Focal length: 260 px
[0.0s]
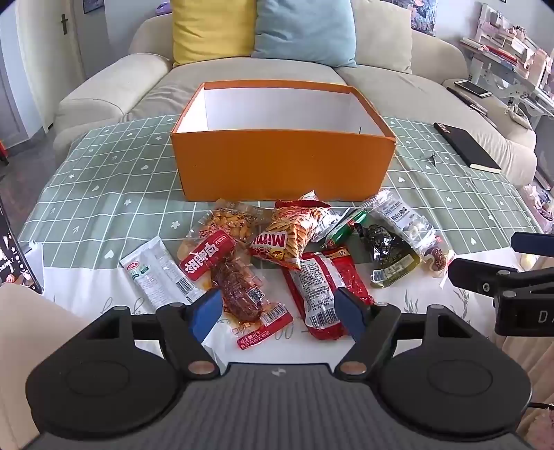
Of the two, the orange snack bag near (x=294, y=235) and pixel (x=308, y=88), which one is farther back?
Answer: Pixel (x=308, y=88), it's more distant.
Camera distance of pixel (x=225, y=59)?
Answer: Roughly 0.866 m from the viewpoint.
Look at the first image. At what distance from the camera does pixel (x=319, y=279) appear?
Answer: Looks like 0.263 m.
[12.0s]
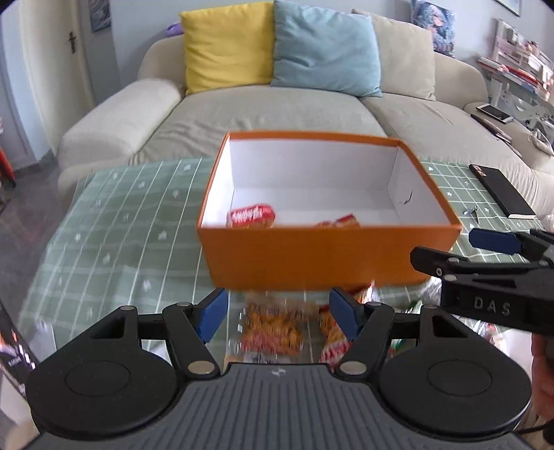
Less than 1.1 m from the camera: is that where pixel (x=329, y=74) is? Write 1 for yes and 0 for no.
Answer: 1
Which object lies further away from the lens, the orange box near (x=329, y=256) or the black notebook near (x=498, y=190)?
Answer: The black notebook sits farther back.
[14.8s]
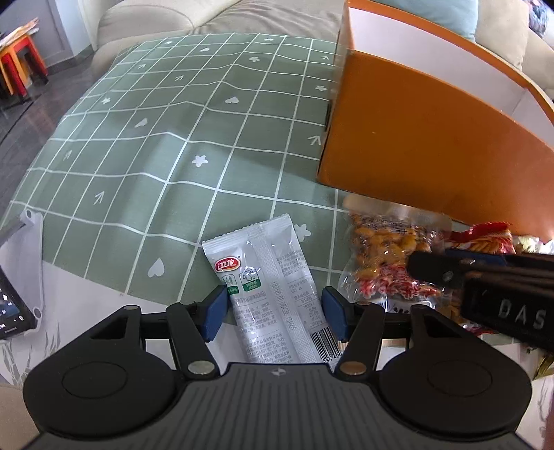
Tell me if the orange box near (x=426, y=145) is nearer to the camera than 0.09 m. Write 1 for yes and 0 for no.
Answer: 0
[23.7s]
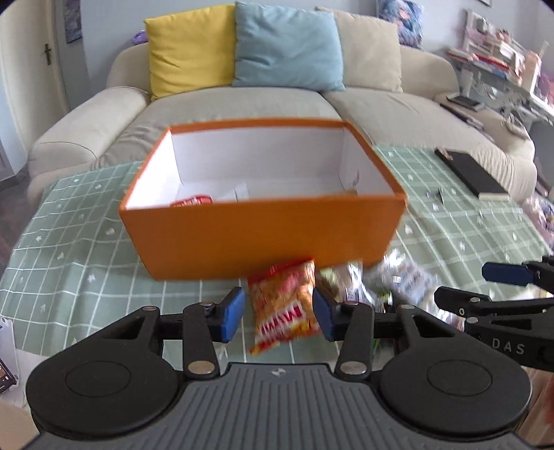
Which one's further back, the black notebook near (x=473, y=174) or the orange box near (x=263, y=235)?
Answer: I think the black notebook.
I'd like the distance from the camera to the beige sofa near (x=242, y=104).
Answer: The beige sofa near (x=242, y=104) sits about 0.722 m away.
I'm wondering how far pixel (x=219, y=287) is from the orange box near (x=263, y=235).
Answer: I get 0.090 m.
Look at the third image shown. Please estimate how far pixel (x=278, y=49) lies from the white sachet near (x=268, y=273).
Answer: 0.336 m
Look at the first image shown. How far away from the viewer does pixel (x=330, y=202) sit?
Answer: Depth: 0.372 m.
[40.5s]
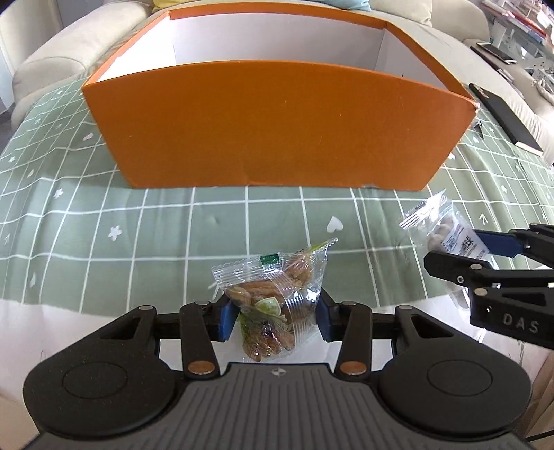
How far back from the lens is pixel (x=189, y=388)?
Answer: Estimated at 0.051 m.
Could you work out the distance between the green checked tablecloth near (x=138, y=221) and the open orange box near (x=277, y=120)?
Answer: ~0.139 m
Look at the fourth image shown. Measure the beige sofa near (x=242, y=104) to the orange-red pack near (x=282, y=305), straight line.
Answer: Around 0.682 m, point to point.
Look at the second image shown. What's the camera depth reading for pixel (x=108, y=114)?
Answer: Roughly 0.623 m from the viewpoint.
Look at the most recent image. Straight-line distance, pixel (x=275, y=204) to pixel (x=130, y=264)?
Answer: Best guess: 0.128 m.
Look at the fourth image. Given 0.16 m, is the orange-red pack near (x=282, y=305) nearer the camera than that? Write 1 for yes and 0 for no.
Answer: 0
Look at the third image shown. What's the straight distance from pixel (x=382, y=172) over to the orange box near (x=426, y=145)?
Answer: The distance is about 0.040 m.
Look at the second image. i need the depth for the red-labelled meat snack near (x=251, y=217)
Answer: Roughly 0.382 m.
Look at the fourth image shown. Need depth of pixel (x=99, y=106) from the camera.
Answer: Close to 0.679 m.
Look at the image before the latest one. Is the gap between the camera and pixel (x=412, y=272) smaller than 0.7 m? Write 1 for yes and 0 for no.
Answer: 1
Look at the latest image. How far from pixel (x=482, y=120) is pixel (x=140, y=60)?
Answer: Around 0.545 m.
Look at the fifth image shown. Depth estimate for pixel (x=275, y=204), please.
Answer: Looks like 0.212 m.
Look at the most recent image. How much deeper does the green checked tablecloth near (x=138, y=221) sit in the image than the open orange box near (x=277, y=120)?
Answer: Approximately 0.040 m.
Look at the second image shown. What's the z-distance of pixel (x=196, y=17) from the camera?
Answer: Maybe 0.729 m.
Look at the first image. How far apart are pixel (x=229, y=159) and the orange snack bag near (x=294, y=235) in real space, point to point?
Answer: About 0.132 m apart.
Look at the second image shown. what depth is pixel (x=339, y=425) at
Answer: Roughly 0.040 m from the viewpoint.
